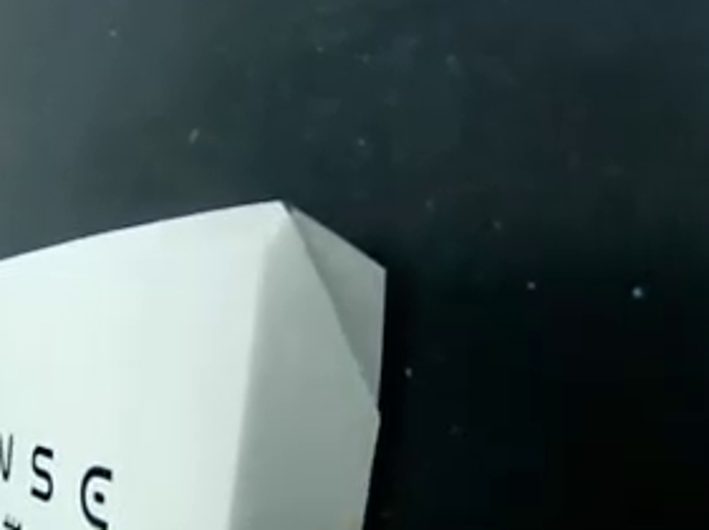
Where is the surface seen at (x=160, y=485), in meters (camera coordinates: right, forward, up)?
(-0.036, 0.089, -0.042)

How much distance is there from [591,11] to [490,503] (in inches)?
4.94

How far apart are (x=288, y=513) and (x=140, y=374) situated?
0.134 ft

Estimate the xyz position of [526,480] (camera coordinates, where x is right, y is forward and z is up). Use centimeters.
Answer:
(4.0, 10.5, -4.4)

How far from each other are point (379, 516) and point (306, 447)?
0.04 m

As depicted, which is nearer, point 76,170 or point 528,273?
point 528,273

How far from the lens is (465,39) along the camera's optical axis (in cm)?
13.7

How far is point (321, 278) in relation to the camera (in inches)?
4.22

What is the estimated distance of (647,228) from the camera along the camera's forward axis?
106mm

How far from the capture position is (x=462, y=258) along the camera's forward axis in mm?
125

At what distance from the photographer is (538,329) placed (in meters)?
0.11

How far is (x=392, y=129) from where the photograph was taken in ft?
0.46

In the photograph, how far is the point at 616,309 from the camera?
106mm

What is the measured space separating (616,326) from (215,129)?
0.14m

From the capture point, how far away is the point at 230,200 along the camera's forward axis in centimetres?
16.3

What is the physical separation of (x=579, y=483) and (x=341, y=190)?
9.4 centimetres

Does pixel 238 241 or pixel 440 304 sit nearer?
pixel 238 241

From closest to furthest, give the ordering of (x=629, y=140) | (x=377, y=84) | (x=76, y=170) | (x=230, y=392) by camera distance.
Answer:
(x=230, y=392) < (x=629, y=140) < (x=377, y=84) < (x=76, y=170)

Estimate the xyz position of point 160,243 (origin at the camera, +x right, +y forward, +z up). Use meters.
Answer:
(-0.040, 0.106, 0.005)

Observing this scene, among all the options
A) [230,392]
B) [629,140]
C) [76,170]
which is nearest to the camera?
[230,392]

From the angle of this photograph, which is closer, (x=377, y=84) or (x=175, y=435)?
(x=175, y=435)

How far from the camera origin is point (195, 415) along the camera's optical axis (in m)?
0.09

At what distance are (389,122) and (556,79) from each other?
47 mm
